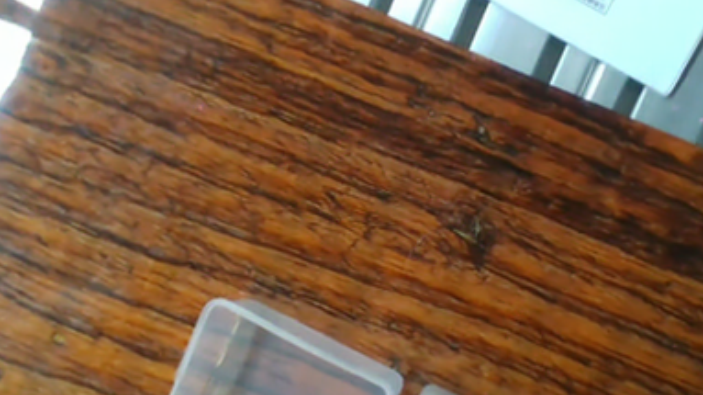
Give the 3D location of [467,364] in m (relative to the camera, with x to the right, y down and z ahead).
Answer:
(0.053, 0.077, 0.374)

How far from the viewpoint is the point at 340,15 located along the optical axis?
38.1 centimetres

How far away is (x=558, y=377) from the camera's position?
368 millimetres

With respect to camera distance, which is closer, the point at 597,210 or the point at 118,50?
the point at 597,210

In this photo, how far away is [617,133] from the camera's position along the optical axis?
0.364m

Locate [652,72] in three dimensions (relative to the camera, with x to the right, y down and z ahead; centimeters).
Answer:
(13.4, -5.6, 36.2)

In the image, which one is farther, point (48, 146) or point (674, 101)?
point (48, 146)

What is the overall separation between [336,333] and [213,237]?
0.071 m

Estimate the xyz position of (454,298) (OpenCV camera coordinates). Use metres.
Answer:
(0.047, 0.046, 0.374)

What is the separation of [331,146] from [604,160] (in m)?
0.124

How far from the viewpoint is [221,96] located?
0.388m

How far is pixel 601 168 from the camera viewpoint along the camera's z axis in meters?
0.365

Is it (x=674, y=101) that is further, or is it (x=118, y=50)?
(x=118, y=50)

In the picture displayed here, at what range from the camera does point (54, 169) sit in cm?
39.8

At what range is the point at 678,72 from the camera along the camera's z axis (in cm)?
36.0

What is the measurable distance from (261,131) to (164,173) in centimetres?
4.8

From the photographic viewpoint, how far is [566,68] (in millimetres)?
368

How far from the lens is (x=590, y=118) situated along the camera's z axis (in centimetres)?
36.6

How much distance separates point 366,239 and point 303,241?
0.029m

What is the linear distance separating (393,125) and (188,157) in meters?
0.095

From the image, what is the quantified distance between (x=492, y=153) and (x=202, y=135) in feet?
0.433
